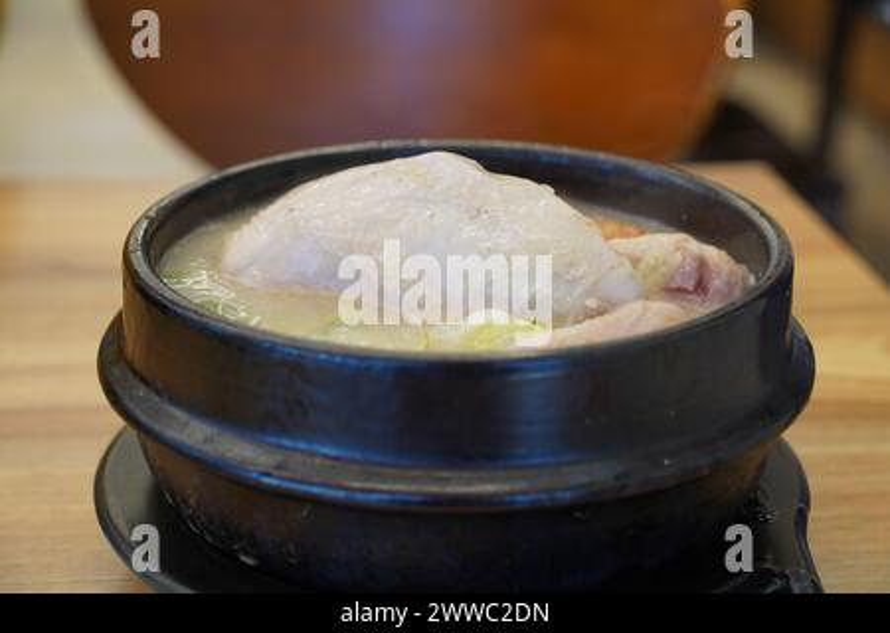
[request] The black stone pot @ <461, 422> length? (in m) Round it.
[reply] 0.17 m
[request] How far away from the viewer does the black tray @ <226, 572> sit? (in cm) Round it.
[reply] 48 cm
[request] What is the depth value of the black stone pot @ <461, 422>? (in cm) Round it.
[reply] 44 cm
